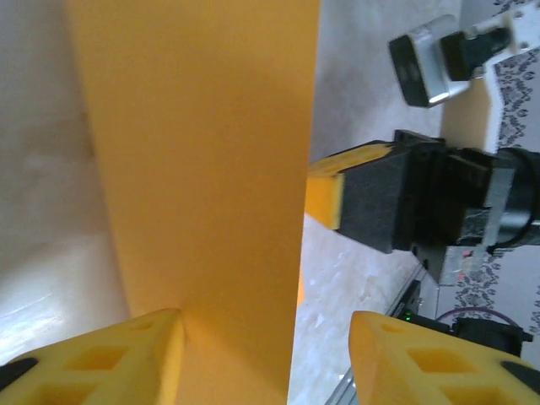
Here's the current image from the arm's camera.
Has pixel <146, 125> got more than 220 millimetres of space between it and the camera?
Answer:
no
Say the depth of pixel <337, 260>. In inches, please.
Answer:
11.2 inches
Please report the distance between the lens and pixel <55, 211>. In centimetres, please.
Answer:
10.6 centimetres
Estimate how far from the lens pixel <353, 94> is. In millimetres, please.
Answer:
263 millimetres
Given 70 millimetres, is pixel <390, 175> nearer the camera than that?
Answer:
no
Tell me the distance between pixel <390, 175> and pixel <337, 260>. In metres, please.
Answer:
0.127 metres
